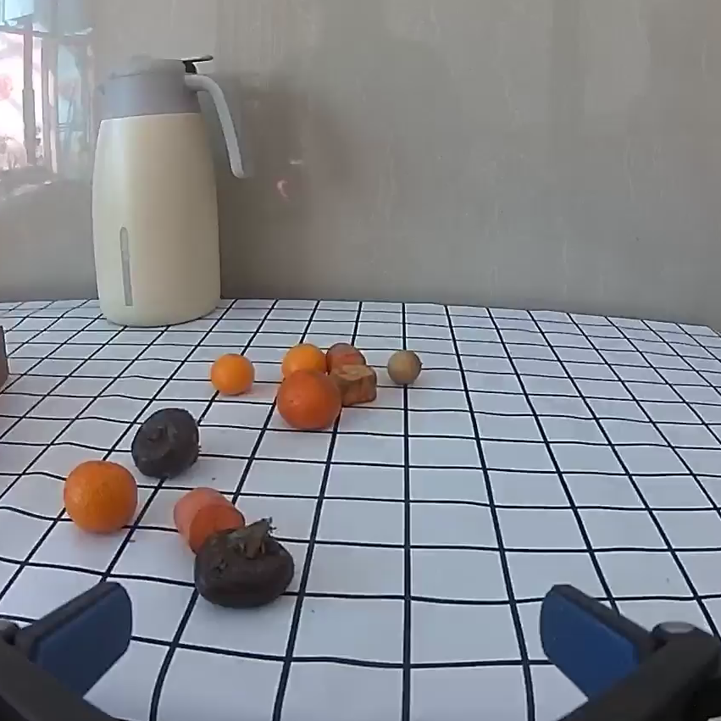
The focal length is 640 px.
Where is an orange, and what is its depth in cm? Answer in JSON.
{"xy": [97, 493], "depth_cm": 30.3}
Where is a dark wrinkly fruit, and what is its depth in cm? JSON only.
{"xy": [243, 566], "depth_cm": 26.6}
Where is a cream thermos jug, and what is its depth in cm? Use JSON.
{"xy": [153, 195], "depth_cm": 56.4}
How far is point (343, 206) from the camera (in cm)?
68.4
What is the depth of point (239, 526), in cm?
29.9
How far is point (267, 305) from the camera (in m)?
0.69
